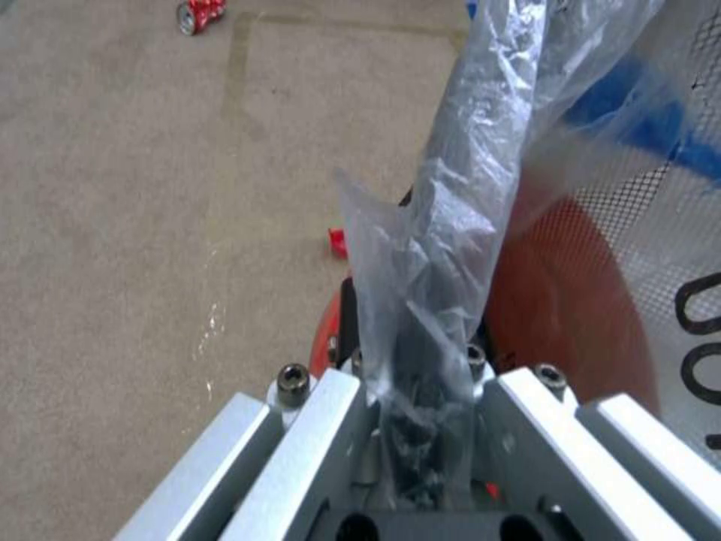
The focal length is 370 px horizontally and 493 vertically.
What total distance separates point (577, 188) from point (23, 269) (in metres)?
0.65

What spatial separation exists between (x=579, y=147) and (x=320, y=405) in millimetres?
155

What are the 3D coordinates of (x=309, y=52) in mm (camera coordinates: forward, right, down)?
(920, -130, -408)

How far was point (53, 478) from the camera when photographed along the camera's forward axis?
14.68 inches

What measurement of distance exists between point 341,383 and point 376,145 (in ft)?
2.28

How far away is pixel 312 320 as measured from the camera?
20.18 inches

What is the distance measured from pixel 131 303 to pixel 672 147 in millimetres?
558

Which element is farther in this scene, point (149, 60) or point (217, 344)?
point (149, 60)

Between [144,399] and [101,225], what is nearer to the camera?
[144,399]

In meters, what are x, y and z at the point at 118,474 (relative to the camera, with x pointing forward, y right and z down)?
(0.382, -0.256, 0.163)

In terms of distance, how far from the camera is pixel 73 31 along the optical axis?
83.0 cm

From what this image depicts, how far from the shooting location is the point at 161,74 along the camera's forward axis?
78.2 cm

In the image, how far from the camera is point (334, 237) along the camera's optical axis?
572mm

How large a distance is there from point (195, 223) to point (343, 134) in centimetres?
32.4

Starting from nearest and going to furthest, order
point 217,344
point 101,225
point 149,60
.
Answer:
point 217,344, point 101,225, point 149,60

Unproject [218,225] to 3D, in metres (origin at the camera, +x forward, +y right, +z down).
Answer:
(0.582, -0.228, -0.052)

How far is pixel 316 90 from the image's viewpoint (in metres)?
0.83

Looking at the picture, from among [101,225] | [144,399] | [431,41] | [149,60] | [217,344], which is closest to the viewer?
[144,399]

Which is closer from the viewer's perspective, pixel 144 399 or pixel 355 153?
pixel 144 399

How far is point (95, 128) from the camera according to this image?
0.66 m

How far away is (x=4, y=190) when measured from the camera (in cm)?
56.2

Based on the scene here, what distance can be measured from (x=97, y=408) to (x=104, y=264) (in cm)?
17.2

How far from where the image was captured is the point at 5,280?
48.2 cm
